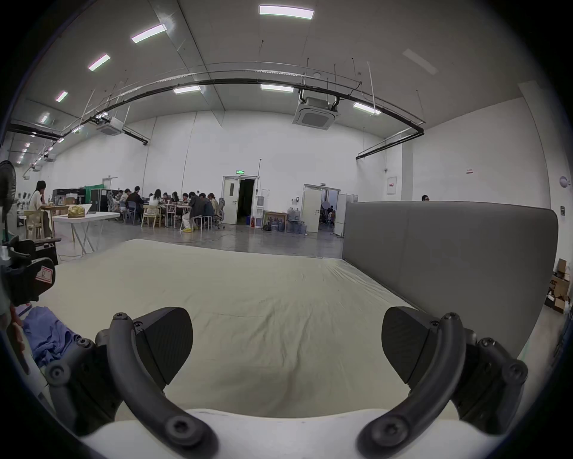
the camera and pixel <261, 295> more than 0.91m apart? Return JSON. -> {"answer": false}
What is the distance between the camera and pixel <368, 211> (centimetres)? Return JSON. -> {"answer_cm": 110.6}
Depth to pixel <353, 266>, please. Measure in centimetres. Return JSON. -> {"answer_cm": 124.8}
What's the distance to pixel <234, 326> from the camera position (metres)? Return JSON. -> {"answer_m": 0.474}
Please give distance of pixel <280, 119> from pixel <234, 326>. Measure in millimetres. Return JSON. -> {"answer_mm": 8352}
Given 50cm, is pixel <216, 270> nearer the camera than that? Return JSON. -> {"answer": false}
